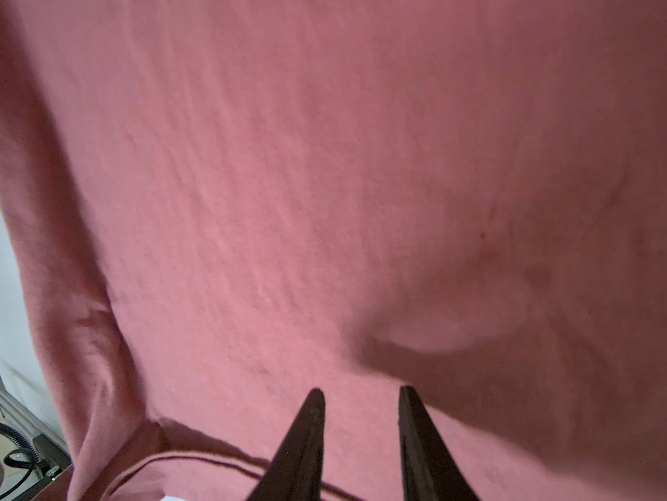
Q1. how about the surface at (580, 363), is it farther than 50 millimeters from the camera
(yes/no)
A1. yes

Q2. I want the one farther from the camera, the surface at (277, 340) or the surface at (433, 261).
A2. It would be the surface at (277, 340).

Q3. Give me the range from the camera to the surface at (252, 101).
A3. 101 millimeters, roughly.

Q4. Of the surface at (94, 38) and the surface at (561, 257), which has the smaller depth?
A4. The surface at (561, 257).

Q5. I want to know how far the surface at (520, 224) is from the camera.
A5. 69 millimeters, roughly.

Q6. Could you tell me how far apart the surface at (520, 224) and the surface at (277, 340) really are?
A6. They're about 106 millimeters apart.

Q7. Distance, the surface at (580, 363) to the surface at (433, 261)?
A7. approx 46 millimeters

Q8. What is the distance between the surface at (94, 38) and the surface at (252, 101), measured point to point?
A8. Straight line: 99 millimeters.

